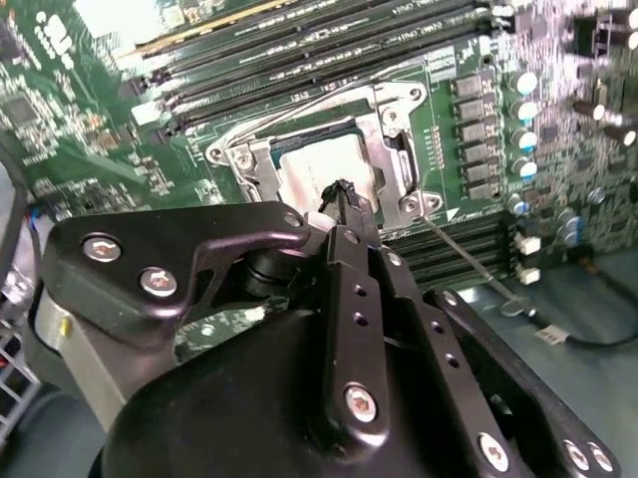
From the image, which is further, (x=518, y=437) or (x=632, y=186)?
(x=632, y=186)

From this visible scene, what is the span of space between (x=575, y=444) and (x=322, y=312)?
0.061m

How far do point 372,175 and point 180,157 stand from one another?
0.091m

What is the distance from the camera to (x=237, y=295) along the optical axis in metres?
0.110

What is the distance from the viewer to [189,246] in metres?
0.085

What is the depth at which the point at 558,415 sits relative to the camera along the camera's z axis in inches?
3.56

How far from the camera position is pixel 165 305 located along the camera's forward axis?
7.0 centimetres

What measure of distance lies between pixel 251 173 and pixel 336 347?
0.130m

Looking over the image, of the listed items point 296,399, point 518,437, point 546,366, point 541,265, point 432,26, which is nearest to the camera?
point 296,399

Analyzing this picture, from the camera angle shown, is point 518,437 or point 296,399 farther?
point 518,437

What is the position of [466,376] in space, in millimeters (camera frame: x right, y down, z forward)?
(31, 30, 83)

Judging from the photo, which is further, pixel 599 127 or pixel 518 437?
pixel 599 127

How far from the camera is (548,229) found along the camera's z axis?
0.214 m

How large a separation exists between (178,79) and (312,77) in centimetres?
5.6

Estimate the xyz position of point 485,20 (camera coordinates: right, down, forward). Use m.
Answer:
(0.067, -0.086, 0.155)

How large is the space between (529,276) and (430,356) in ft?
0.492

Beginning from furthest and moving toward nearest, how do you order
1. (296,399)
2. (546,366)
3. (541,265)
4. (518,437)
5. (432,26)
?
(541,265)
(546,366)
(432,26)
(518,437)
(296,399)

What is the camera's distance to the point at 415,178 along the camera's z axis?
188 millimetres

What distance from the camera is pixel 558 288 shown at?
0.711 ft

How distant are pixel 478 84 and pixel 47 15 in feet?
0.581

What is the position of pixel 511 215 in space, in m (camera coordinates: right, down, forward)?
(0.100, -0.010, 0.203)

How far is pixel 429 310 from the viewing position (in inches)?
4.06

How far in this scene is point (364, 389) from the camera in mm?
67
